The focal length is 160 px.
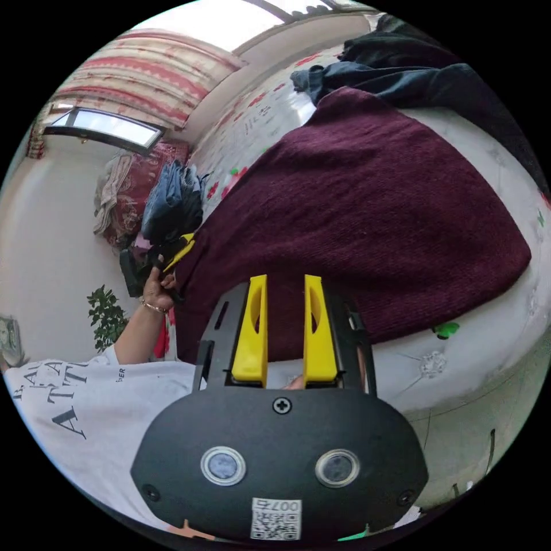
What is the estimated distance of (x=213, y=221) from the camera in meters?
0.458

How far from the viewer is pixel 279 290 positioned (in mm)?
259

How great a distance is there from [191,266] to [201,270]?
0.265 feet

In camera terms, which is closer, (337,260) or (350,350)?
(350,350)

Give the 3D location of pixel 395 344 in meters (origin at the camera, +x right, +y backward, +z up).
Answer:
(0.138, -0.148, -0.074)

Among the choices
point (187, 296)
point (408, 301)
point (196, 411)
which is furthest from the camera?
point (187, 296)

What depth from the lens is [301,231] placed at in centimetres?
25.3

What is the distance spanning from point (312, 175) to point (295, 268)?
17.7 centimetres

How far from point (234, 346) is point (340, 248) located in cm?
18.7

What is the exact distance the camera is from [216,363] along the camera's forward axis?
64 millimetres

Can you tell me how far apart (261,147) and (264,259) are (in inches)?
15.79

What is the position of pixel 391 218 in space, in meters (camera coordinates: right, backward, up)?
(0.148, -0.168, 0.079)

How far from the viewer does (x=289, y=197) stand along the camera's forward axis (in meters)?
0.278

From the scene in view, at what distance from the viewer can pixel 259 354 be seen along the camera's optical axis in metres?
0.067

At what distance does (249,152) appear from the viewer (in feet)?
1.456

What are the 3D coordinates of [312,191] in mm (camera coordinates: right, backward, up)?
(62, -248, 150)

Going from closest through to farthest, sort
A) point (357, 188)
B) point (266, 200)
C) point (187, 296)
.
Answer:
1. point (357, 188)
2. point (266, 200)
3. point (187, 296)

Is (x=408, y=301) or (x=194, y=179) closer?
(x=408, y=301)

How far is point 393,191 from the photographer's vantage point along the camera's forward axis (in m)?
0.164

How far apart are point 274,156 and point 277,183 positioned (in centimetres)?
7.6

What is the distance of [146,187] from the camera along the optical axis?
2.907 feet

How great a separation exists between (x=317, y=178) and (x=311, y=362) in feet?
0.945

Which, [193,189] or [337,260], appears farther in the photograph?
[193,189]
